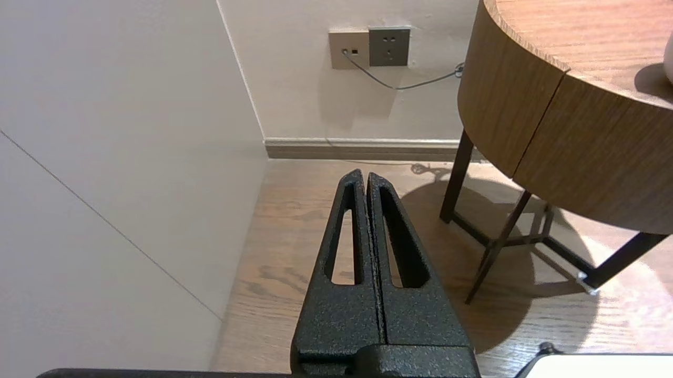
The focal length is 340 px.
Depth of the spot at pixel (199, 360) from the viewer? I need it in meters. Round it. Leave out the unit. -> 0.83
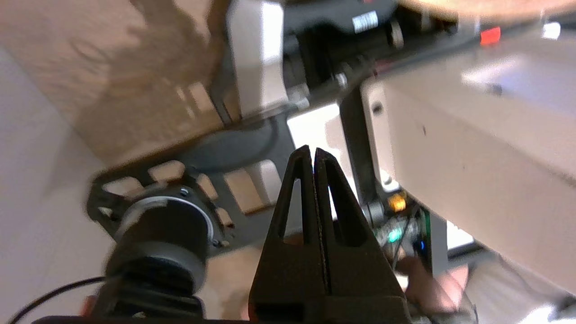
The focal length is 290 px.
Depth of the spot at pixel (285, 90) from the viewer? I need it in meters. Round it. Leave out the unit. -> 0.57
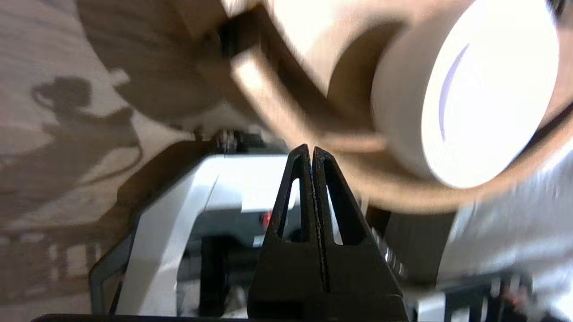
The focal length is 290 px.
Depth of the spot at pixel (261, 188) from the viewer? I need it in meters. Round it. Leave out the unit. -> 0.55
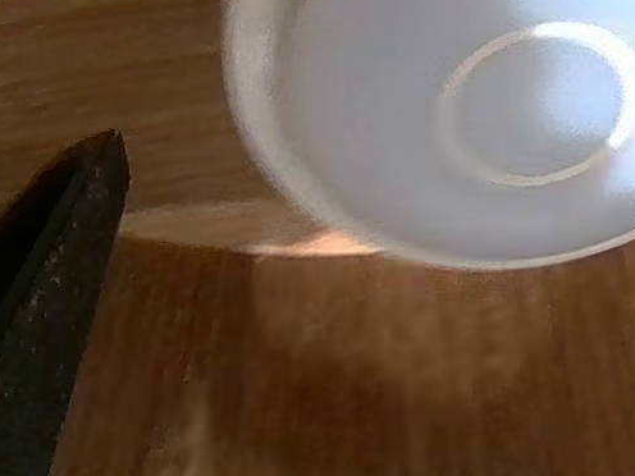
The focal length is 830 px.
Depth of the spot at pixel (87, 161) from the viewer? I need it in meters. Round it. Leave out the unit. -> 0.12
